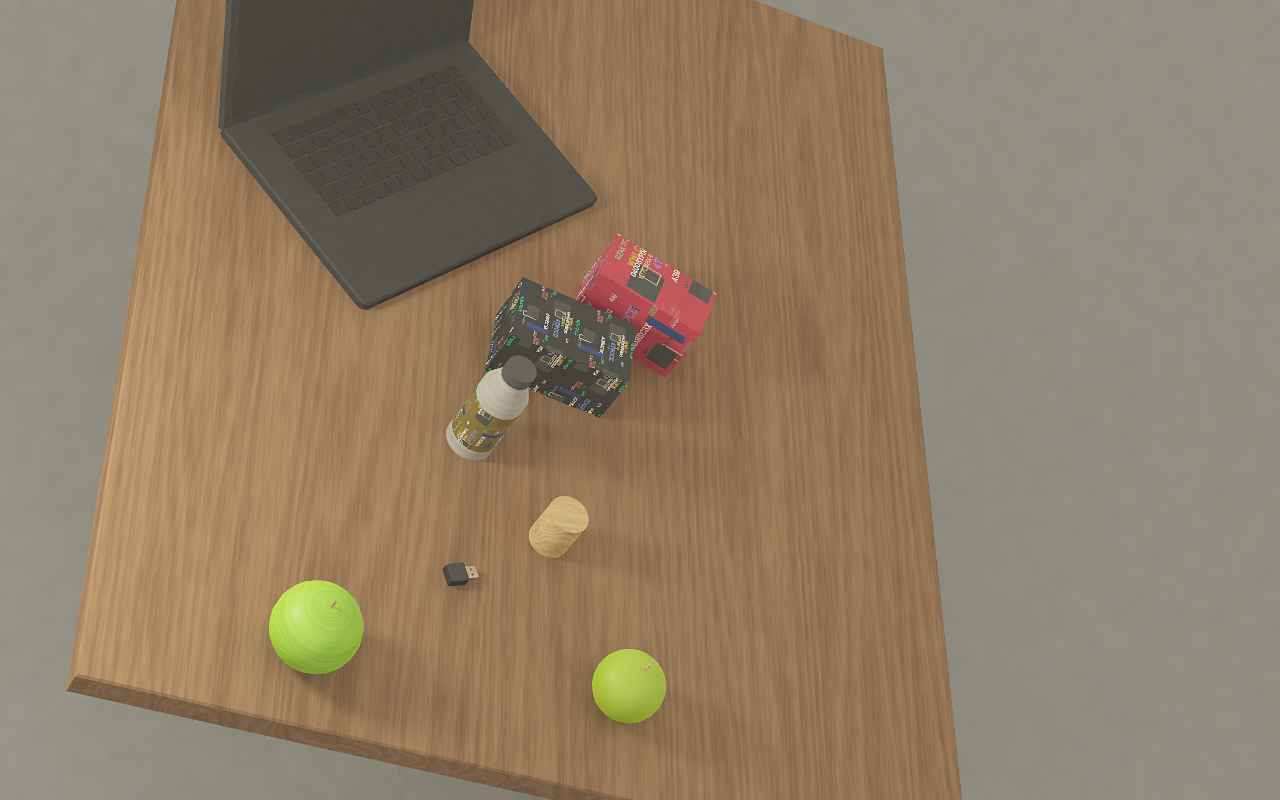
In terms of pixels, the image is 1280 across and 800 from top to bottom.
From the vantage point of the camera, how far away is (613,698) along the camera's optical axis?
2.076 meters

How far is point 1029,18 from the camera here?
13.875ft

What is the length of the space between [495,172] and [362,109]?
15.3cm

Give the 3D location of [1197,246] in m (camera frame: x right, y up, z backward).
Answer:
(0.978, 0.269, -4.071)

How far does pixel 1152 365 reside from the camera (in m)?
3.822

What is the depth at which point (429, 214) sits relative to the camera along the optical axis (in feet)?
7.703

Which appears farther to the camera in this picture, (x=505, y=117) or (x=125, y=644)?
(x=505, y=117)

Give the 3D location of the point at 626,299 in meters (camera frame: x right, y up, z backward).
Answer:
(-0.014, 0.101, -2.329)

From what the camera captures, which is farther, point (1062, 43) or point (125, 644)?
point (1062, 43)

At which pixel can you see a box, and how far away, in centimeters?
(564, 346), 225.7 centimeters

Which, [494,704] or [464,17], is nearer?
[494,704]

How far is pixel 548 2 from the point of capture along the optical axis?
2638 mm

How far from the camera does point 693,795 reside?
210.9cm

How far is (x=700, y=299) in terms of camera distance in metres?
2.360

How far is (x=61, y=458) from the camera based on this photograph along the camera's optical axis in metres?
2.750

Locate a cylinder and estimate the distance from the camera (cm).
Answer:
[558,527], 215.1 cm

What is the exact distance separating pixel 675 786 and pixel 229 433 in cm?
51.5

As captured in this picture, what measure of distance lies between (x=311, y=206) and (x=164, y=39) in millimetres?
1032

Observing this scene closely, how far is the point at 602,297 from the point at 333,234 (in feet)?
0.907
